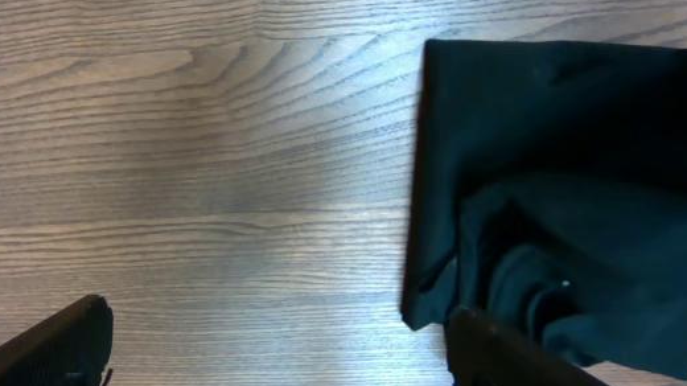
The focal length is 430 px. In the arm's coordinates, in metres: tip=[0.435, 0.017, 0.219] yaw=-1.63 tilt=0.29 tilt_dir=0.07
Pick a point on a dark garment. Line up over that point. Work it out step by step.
Dark garment: at (559, 206)
Spot straight below the gripper: (294, 163)
Offset right in the image ~ 0.185 m
Offset up in the image ~ -0.025 m
Image right, in the arm's axes = (cos(yaw), sin(yaw)) = (cos(-1.63), sin(-1.63)) = (-0.059, -0.998)
Image up, in the arm's axes = (-sin(yaw), cos(yaw)) = (0.998, -0.059)
Move = offset right * image right + offset up * image up = 0.185 * (-0.059, -0.998) + (-0.025) * (0.998, -0.059) = (-0.036, -0.183) m
Target = tip + move = (0.435, 0.017) + (-0.036, -0.183) = (0.399, -0.166) m
Length of the move = sqrt((-0.036)**2 + (-0.183)**2) = 0.187 m
Lined up before the move (within 0.02 m)? 0.187 >= 0.02, so no
